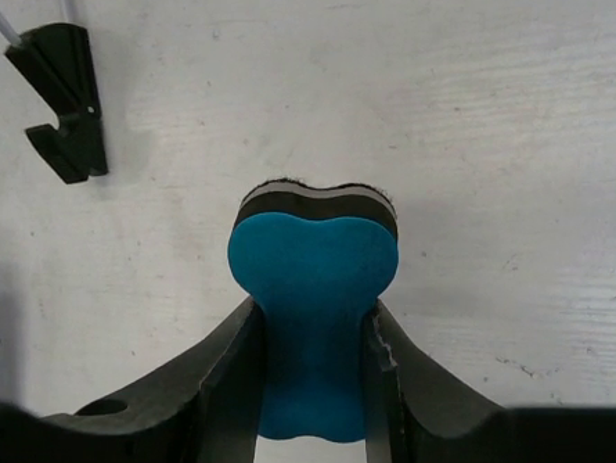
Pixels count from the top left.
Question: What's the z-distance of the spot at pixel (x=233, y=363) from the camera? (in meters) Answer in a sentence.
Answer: From where the picture was taken, the spot at pixel (x=233, y=363) is about 0.097 meters away.

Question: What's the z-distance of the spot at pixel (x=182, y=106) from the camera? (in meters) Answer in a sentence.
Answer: From where the picture was taken, the spot at pixel (x=182, y=106) is about 0.256 meters away.

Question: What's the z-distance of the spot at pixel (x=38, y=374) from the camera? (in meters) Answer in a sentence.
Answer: From where the picture was taken, the spot at pixel (x=38, y=374) is about 0.315 meters away.

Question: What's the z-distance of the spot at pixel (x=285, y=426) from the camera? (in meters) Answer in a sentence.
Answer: From where the picture was taken, the spot at pixel (x=285, y=426) is about 0.144 meters away.

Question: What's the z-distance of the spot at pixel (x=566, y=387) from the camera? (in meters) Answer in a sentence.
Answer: From where the picture was taken, the spot at pixel (x=566, y=387) is about 0.205 meters away.

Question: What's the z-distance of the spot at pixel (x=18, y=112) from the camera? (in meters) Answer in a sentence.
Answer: From where the picture was taken, the spot at pixel (x=18, y=112) is about 0.295 meters away.

